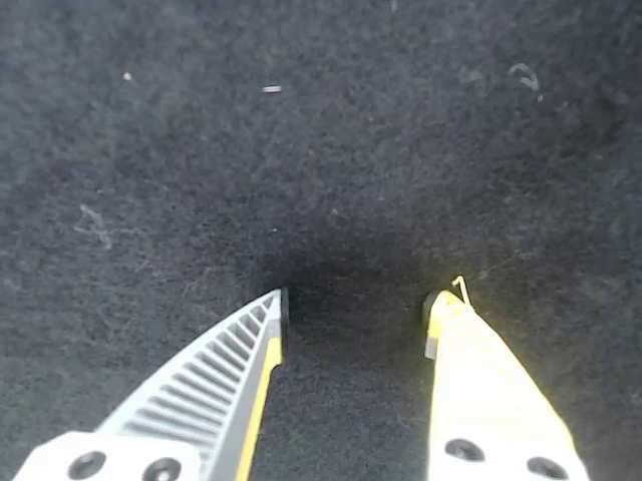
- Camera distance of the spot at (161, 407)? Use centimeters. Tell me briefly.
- The depth is 8.2 centimeters.
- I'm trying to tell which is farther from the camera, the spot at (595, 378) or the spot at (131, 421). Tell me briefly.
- The spot at (595, 378) is the more distant one.
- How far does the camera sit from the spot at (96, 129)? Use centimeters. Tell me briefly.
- About 9.2 centimeters.
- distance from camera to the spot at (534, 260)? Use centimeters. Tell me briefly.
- Depth: 10.8 centimeters.
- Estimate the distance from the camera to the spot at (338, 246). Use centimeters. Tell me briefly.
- 10.6 centimeters or so.
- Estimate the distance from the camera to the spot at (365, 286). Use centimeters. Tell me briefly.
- Its depth is about 11.2 centimeters.
